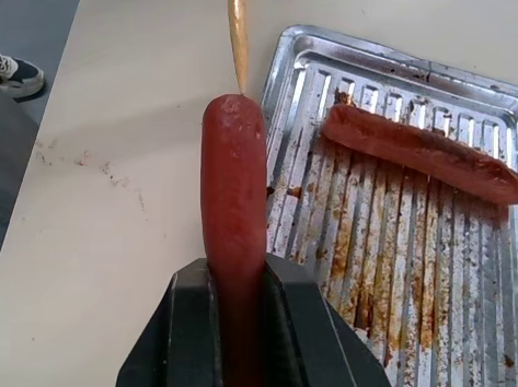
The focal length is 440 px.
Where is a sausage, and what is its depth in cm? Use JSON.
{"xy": [415, 148], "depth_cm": 19.2}
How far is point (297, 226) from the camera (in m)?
0.190
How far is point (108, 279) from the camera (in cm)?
17.1
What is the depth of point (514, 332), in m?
0.179
